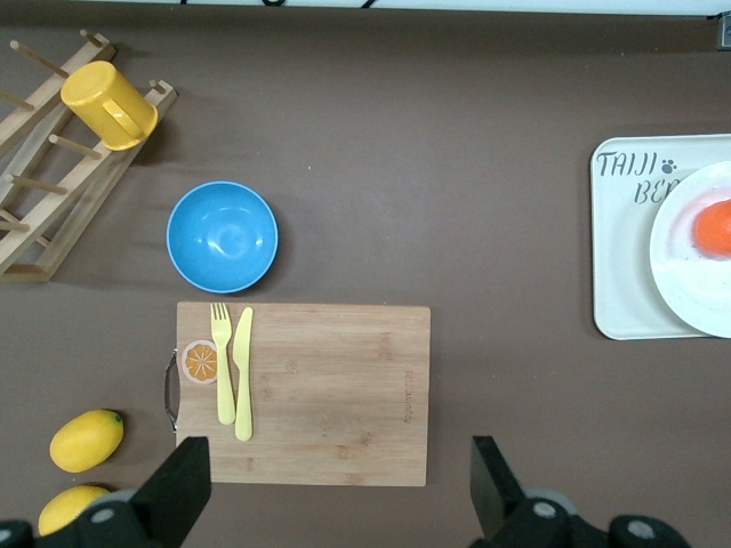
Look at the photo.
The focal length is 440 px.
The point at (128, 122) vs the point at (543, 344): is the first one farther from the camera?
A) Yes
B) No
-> B
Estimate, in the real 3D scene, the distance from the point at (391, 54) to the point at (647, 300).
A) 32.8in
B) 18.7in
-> B
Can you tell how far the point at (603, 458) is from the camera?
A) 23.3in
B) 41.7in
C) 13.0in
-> A
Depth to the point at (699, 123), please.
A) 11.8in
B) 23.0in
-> B
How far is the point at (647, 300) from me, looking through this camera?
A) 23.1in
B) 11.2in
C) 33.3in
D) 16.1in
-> A
